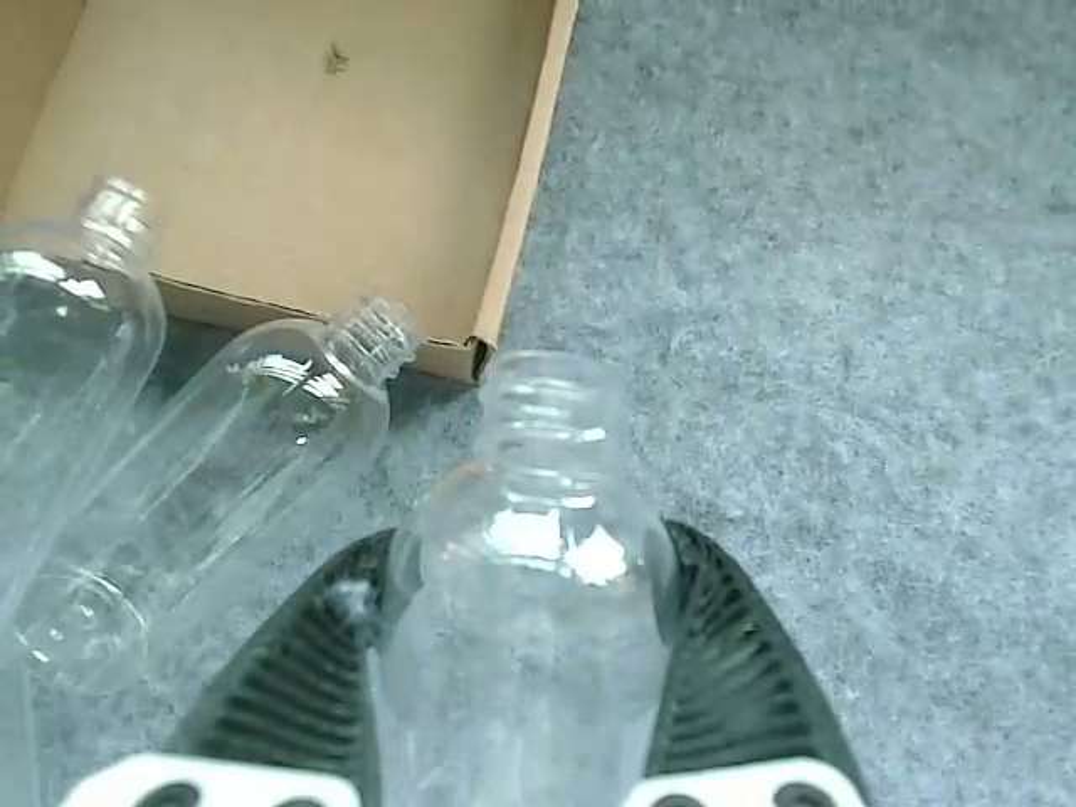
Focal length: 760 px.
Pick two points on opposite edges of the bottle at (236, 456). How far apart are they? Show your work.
Real size ≈ 13.0 cm
Edges: (25, 644), (402, 310)
Size in pixels = sqrt((402 - 25)^2 + (644 - 310)^2) = 504 px
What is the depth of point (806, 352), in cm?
23.6
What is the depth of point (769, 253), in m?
0.24
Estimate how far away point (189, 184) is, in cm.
22.3
